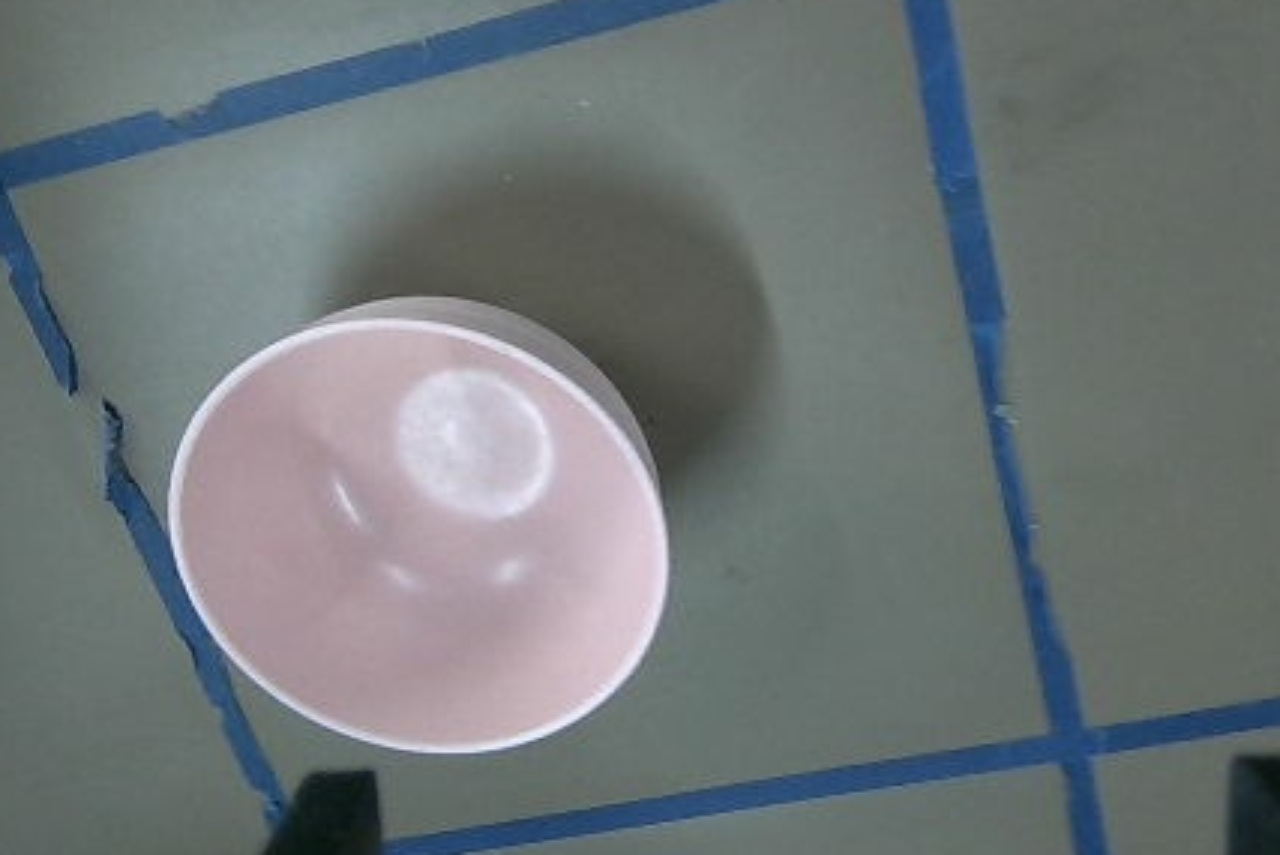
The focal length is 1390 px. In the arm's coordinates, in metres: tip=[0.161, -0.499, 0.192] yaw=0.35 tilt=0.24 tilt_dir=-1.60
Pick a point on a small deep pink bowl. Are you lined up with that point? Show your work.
Small deep pink bowl: at (418, 517)
Spot straight below the gripper: (815, 266)
Offset right in the picture ≈ -0.110 m
Offset up in the picture ≈ -0.075 m
Picture right, in the arm's axes = (cos(yaw), sin(yaw)) = (cos(0.35), sin(0.35)) = (0.939, 0.343)
Picture up, in the arm's axes = (-sin(yaw), cos(yaw)) = (-0.343, 0.939)
Move = offset right · picture right + offset up · picture up = -0.110 · (0.939, 0.343) + (-0.075) · (-0.343, 0.939) = (-0.078, -0.108) m
New position = tip + move = (0.161, -0.499) + (-0.078, -0.108) = (0.083, -0.607) m
Distance to move = √((-0.078)² + (-0.108)²) = 0.133 m
Lined up (within 0.02 m)? 0.133 ≥ 0.02, so no
